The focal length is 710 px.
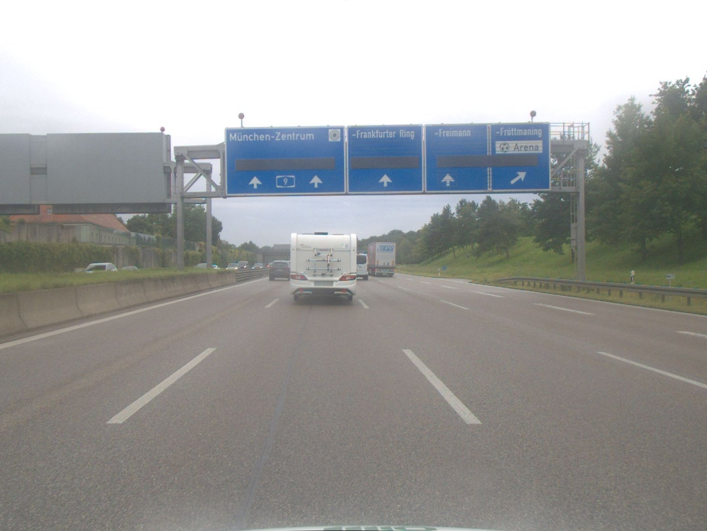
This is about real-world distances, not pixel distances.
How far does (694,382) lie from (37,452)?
8.02m

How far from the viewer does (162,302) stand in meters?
26.5

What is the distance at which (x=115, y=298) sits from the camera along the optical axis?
21.9 m

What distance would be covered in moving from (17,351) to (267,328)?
228 inches

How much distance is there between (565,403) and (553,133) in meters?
35.1

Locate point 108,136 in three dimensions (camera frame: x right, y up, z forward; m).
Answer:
(-18.13, 9.07, 52.60)

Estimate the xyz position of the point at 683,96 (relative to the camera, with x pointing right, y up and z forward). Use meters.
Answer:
(25.46, 12.43, 55.31)

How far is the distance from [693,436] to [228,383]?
5356 mm

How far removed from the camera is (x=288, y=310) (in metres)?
22.9

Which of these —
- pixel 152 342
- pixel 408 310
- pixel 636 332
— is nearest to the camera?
pixel 152 342

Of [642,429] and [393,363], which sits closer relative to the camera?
[642,429]

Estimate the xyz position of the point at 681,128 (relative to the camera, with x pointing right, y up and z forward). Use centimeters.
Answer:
(2235, 887, 4896)

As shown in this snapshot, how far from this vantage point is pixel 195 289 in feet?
114

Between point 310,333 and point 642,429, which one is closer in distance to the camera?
point 642,429

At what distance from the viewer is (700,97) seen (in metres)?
54.3

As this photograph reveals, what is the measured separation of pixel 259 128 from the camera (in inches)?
1613

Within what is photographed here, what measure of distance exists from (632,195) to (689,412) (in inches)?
1851

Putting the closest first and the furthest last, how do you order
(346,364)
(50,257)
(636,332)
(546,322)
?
(346,364) < (636,332) < (546,322) < (50,257)

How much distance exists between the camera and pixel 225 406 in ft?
25.1

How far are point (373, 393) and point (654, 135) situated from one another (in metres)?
45.9

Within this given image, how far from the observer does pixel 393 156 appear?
4097cm

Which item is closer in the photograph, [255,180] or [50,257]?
[255,180]

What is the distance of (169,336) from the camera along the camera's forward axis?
14753 mm
